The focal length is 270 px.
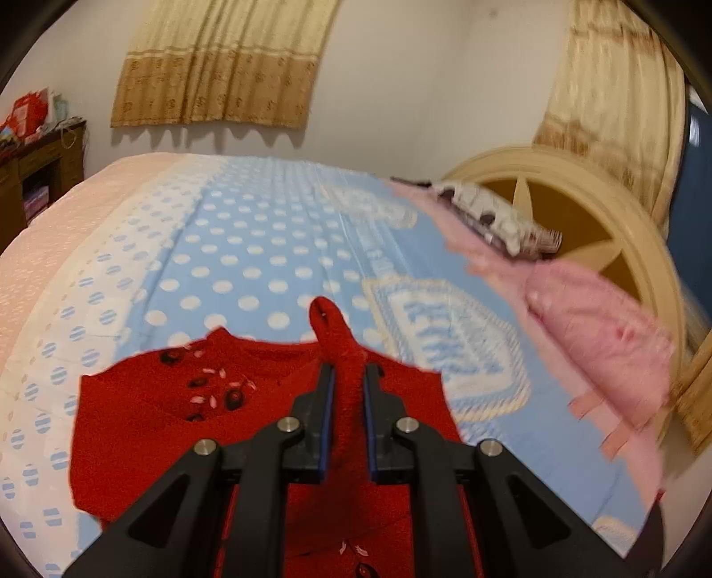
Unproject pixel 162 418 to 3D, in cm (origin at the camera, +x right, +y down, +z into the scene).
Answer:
(-17.7, 11.0, 19.8)

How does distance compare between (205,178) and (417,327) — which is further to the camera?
(205,178)

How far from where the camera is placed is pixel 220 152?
62.95 inches

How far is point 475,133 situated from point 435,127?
1.555 ft

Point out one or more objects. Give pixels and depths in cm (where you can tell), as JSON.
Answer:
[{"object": "dark wooden cabinet", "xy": [36, 174]}, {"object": "patterned pillow", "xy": [499, 218], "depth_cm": 89.1}, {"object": "pink blanket", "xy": [592, 338]}, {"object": "cream headboard", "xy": [592, 214]}]

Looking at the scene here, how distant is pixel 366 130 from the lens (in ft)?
5.803

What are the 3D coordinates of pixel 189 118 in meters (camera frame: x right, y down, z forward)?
(-1.082, -1.264, 1.299)

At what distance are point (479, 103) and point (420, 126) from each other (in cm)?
63.2

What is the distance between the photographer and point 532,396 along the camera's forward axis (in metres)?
0.363

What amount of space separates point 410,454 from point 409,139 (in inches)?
91.14

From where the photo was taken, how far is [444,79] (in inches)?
59.76

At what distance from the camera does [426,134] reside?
1.820 meters

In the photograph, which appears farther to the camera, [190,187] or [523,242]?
[523,242]

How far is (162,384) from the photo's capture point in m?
0.225

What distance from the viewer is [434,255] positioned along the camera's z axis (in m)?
0.665

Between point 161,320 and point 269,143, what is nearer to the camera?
point 161,320

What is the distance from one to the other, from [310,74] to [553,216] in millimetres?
1708

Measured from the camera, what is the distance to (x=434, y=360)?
382 millimetres
